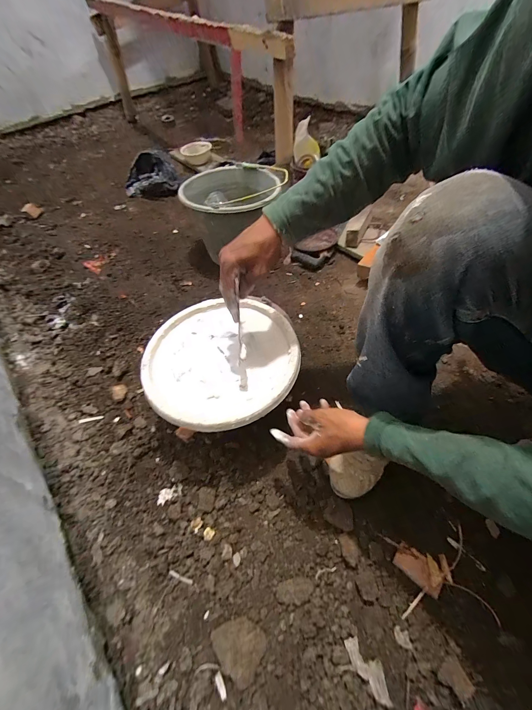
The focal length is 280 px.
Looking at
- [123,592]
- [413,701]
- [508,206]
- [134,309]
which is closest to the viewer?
[508,206]

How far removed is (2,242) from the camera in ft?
3.633

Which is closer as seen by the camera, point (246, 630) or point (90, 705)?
point (90, 705)

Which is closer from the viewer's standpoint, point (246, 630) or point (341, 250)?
point (246, 630)

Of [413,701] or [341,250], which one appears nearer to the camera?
[413,701]

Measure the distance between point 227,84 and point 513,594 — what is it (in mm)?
2975

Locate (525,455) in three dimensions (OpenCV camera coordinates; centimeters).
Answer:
(24.7, 9.5, 26.7)

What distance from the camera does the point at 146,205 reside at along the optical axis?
1245 millimetres

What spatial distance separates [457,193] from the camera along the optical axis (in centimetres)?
22.8

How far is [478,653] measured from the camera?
396 mm

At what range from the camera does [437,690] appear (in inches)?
14.99

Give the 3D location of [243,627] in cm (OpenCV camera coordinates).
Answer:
(-3.5, 42.1, 43.3)

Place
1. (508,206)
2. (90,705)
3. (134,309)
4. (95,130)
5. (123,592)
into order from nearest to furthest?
(508,206) < (90,705) < (123,592) < (134,309) < (95,130)

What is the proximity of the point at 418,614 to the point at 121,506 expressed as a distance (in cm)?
54.8

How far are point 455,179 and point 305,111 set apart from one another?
175.9 cm

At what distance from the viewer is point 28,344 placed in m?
0.777

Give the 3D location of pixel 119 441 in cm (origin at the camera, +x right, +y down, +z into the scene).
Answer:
(-32.7, 19.3, 62.5)

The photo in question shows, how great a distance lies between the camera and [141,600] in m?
0.467

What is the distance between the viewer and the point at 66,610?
1.205 ft

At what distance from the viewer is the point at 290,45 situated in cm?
76.3

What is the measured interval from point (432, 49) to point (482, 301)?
1.395 meters

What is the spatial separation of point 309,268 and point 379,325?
659 millimetres

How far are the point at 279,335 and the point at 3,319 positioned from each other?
0.853 meters
